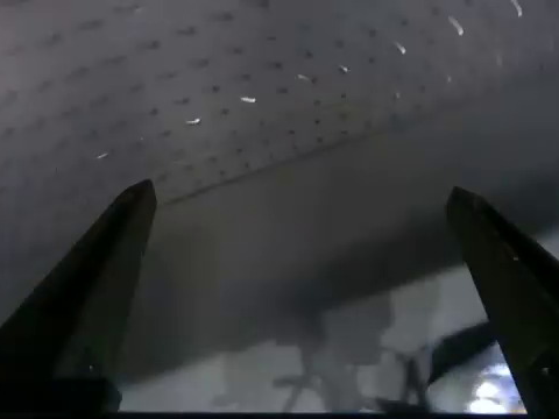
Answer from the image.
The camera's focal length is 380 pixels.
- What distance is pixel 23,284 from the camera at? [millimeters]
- In camera coordinates, pixel 23,284 has a depth of 395 mm.
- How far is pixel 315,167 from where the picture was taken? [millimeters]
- From where the picture was taken, pixel 315,167 is about 395 mm away.
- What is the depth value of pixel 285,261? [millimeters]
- The picture puts pixel 285,261 at a depth of 345 mm.
